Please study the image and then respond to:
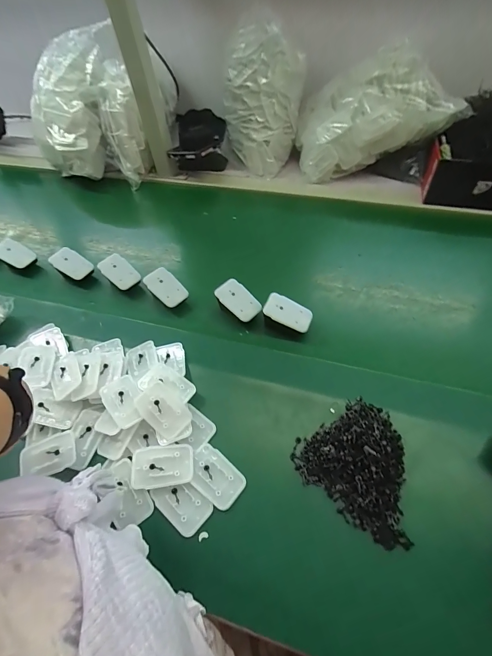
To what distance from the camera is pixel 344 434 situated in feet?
1.248

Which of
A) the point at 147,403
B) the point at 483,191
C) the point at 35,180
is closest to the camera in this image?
the point at 147,403

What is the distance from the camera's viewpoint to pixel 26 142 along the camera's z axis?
0.839 meters

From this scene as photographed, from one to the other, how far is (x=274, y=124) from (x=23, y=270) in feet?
1.788

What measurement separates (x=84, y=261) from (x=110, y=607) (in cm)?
51.2

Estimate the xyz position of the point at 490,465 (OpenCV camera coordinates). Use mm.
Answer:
(268, 151, 353)

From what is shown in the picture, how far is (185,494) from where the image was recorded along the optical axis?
363mm

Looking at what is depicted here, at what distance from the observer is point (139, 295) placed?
54.6 cm

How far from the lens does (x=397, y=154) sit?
632 mm

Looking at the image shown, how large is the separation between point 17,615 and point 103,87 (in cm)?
76.1

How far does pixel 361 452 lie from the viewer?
0.365m

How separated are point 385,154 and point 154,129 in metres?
0.487

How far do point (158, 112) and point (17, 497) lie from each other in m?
0.713

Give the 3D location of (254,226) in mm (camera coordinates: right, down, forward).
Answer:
(18, -214, 684)

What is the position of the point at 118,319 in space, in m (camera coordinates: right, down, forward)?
(-0.205, -0.012, 0.523)

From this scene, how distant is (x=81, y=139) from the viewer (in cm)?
65.5

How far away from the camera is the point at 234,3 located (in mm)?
607

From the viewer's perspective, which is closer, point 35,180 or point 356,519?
point 356,519

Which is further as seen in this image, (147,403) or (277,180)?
(277,180)

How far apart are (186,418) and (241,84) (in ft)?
1.972

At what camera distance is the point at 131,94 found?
0.615 metres

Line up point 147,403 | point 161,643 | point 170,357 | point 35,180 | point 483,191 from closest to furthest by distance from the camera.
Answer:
point 161,643, point 147,403, point 170,357, point 483,191, point 35,180
